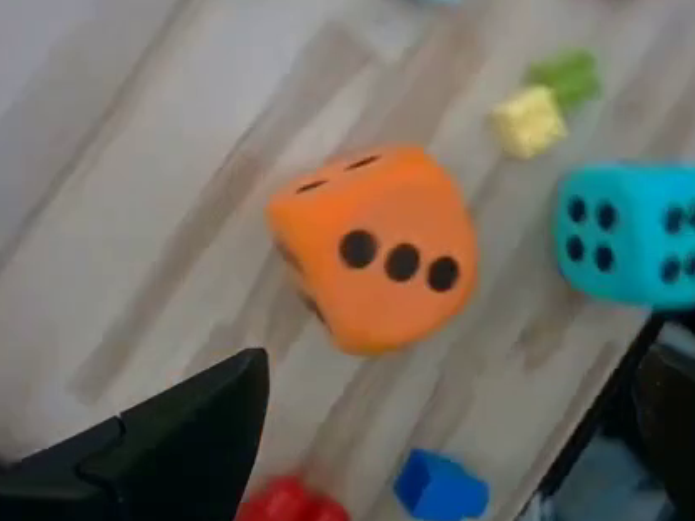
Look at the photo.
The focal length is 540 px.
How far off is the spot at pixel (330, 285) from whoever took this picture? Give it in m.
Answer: It's roughly 0.232 m from the lens.
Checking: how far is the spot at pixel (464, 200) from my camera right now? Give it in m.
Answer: Maybe 0.331 m.
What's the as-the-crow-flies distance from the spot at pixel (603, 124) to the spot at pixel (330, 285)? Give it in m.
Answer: Just about 0.238 m.
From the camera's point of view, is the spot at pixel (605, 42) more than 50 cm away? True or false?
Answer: False.
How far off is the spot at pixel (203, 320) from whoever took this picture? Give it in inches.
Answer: The spot at pixel (203, 320) sits about 11.8 in away.
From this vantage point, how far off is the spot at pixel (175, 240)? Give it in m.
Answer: That's 0.288 m.
